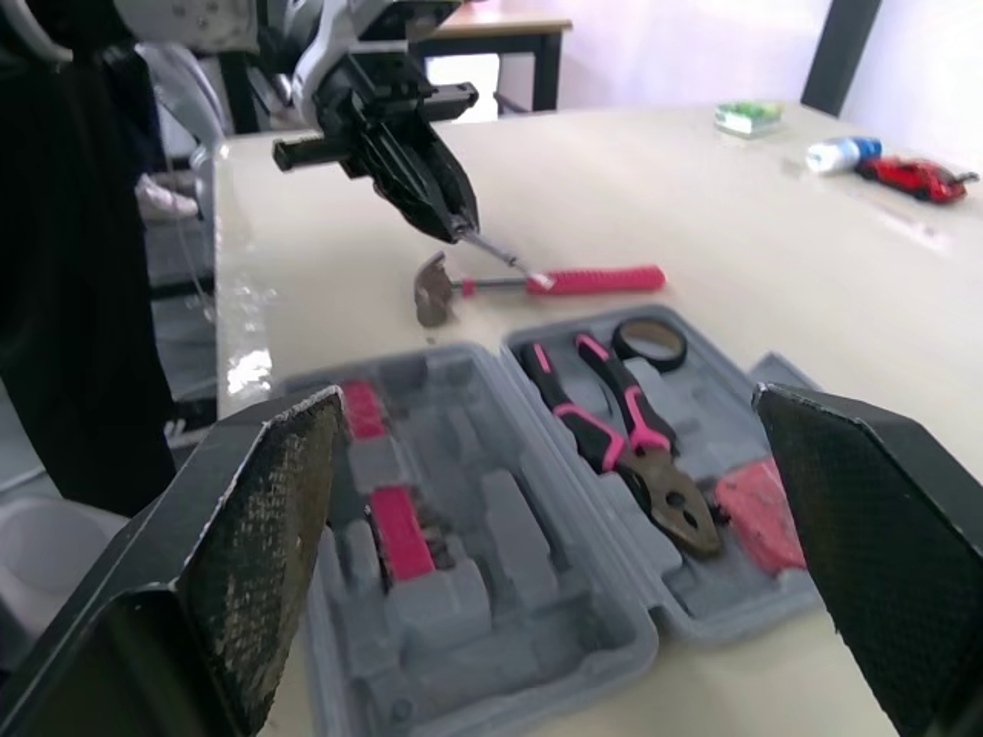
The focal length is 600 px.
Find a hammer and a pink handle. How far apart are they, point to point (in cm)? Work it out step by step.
Hammer: pixel (435, 290), depth ~ 41.3 cm
Pink handle: pixel (642, 277), depth ~ 42.4 cm
Offset across the image ~ 14.6 cm
Depth offset = 42.4 - 41.3 = 1.1 cm
Straight-line distance = sqrt(offset across the image**2 + depth offset**2) = sqrt(14.6**2 + 1.1**2) = 14.6 cm
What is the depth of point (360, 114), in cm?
28.9
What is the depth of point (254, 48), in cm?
32.5
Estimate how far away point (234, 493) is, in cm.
6.4
